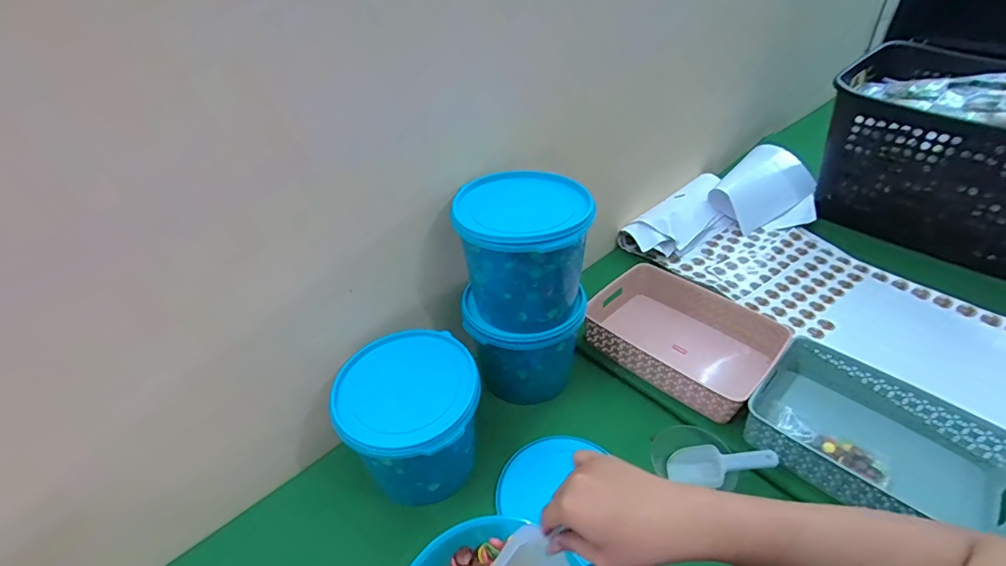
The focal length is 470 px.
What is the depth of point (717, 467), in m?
0.688
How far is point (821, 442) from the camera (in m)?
0.721
